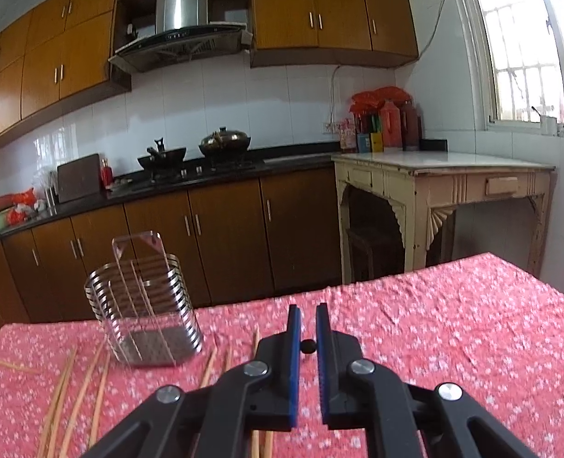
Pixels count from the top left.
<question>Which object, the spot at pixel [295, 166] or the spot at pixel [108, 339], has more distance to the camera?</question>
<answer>The spot at pixel [295, 166]</answer>
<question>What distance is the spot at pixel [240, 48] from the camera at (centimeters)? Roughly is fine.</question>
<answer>158 centimetres</answer>
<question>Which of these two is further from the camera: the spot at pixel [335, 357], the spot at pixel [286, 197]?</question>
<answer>The spot at pixel [286, 197]</answer>
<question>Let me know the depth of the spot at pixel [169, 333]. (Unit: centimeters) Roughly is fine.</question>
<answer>33 centimetres</answer>
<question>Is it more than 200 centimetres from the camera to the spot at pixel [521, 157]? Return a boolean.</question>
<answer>False</answer>
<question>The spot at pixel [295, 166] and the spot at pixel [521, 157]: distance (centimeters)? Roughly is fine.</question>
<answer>112 centimetres</answer>
